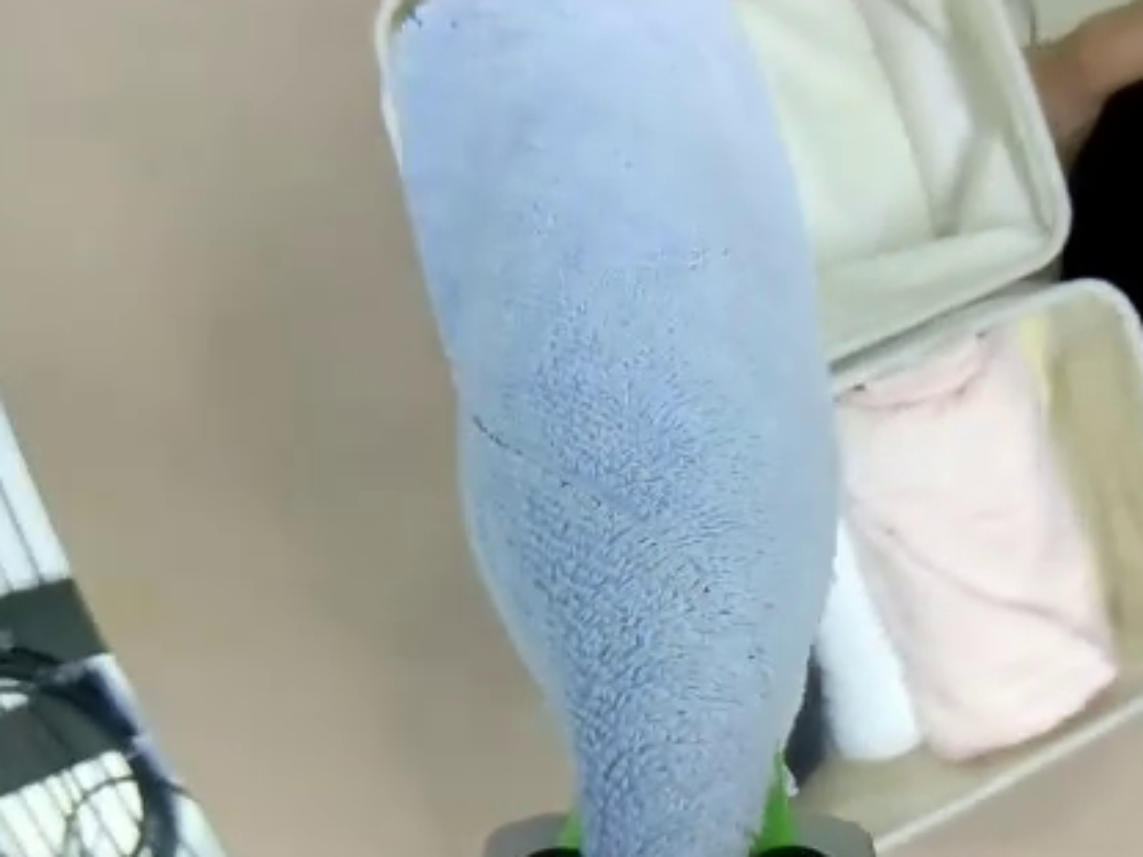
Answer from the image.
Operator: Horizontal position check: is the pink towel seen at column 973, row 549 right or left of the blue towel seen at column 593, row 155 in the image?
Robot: right
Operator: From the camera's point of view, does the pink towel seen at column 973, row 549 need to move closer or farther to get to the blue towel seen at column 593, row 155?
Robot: closer
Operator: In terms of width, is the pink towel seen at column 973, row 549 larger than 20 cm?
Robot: no
